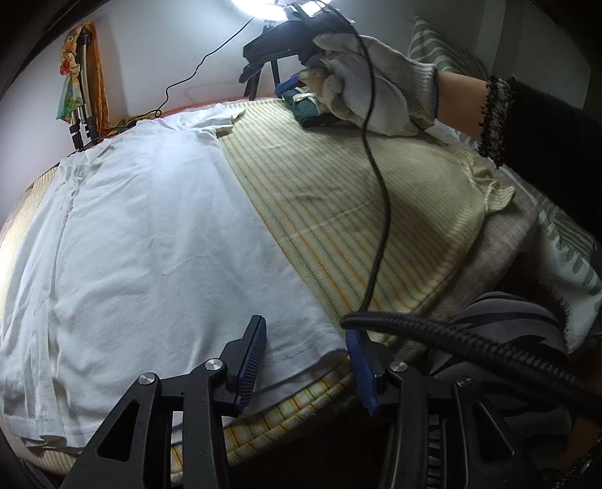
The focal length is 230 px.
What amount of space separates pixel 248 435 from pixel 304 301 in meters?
0.087

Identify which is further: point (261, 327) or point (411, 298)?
point (411, 298)

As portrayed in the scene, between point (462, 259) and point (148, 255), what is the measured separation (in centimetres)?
27.2

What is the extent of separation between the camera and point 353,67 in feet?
0.439

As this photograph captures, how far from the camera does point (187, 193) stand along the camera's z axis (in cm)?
19.4

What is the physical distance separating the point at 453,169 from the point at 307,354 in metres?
0.367

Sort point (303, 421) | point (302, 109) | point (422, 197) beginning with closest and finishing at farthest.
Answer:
point (303, 421) < point (422, 197) < point (302, 109)

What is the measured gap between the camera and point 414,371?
0.071 m

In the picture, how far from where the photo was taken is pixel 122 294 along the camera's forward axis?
126 mm

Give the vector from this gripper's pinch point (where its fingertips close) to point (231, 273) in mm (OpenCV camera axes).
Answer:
(-47, -26, 18)

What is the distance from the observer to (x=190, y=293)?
134 millimetres

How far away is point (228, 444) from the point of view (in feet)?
0.289

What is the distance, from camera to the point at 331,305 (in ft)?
0.479

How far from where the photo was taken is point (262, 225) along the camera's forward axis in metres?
0.178

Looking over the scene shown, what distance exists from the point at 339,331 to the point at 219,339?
7.1 cm

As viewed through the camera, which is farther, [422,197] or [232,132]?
[232,132]

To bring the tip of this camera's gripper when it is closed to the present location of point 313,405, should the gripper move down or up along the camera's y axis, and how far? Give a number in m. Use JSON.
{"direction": "down", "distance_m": 0.042}

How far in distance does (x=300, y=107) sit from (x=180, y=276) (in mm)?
341

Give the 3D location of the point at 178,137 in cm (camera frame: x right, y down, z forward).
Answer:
(-18.5, -18.1, 27.2)

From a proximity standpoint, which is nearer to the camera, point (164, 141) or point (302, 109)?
point (164, 141)

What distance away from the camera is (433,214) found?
0.721 feet

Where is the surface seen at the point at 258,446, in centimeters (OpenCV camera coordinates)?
(-2.3, 9.6, 8.9)

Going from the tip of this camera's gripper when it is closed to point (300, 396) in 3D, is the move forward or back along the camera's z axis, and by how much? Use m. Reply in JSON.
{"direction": "back", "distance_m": 0.021}

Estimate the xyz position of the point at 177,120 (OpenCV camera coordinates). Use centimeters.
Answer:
(-23.6, -25.9, 32.6)

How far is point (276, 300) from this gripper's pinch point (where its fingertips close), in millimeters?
22

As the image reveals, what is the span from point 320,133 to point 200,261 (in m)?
0.267

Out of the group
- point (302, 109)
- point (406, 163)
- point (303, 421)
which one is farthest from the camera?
point (302, 109)
